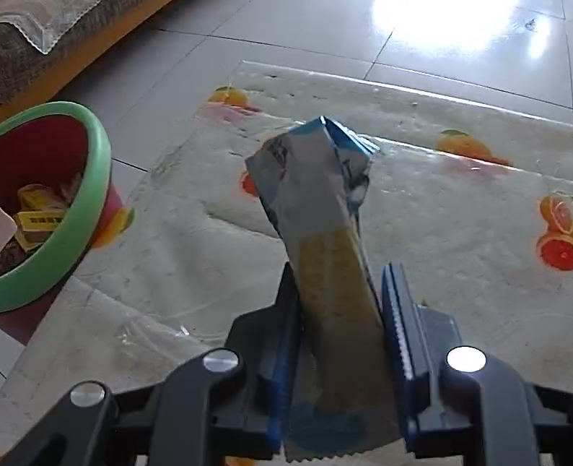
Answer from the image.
[INFO] the spot at pixel (255, 344) depth (from camera): 3.7 in
[INFO] the spot at pixel (14, 430) depth (from camera): 10.1 in
[INFO] the spot at pixel (290, 376) depth (from camera): 3.6 in
